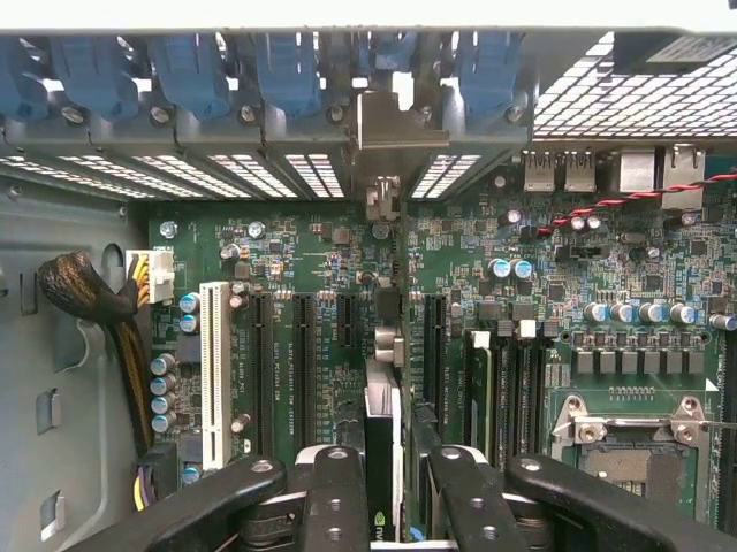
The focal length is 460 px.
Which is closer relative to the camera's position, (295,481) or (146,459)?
(295,481)

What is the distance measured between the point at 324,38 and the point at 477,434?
171 mm

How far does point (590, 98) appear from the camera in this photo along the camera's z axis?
13.3 cm

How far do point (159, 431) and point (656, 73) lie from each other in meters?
0.228

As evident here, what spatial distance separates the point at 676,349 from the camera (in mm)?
214

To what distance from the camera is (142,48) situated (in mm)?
97

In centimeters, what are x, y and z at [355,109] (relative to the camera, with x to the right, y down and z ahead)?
(-0.3, -4.0, 10.5)

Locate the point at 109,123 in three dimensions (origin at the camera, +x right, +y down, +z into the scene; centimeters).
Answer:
(-6.0, -3.7, 10.5)

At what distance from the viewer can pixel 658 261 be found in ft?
0.698

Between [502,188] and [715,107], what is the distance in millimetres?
85

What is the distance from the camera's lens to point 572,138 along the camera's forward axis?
0.176 m

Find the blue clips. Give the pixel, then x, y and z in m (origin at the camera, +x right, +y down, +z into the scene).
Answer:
(283, 69), at (-0.017, -0.043, 0.091)

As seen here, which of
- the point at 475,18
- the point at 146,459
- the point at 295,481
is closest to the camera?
the point at 475,18

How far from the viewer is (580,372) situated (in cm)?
21.1

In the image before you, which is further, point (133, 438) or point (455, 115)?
point (133, 438)

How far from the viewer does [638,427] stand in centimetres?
21.5

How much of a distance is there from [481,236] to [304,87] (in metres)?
0.139

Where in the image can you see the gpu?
(382,405)

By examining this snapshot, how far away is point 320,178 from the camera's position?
0.155 m
